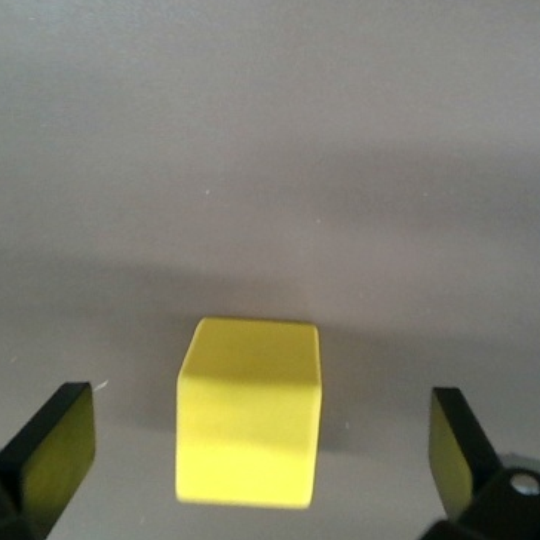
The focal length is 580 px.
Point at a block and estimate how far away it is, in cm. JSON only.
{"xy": [249, 413], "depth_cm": 19.8}
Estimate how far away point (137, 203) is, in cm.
23.1
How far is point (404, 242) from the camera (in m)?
0.232
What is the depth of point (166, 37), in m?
0.216
